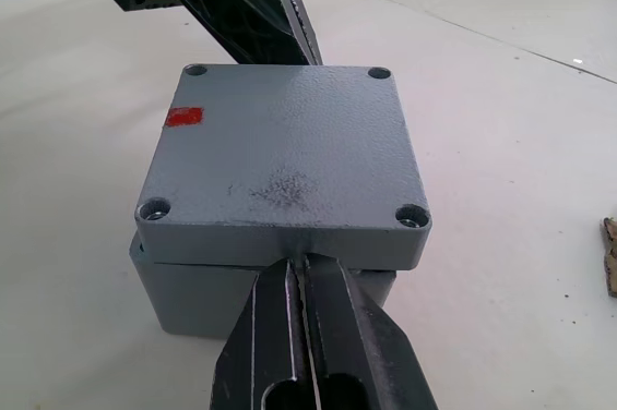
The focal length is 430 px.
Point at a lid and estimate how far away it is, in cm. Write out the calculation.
Position in the image: (284, 158)
Endpoints: (152, 163), (417, 169)
Size in pixels = sqrt((417 - 152)**2 + (169 - 163)**2) = 265 px
Actual size ~ 6.7 cm
Distance from the camera = focal length * actual size / size in pixels = 430 * 6.7 / 265 = 10.9 cm
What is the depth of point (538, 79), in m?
0.257
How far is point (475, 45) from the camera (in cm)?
28.2
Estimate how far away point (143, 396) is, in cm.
12.0
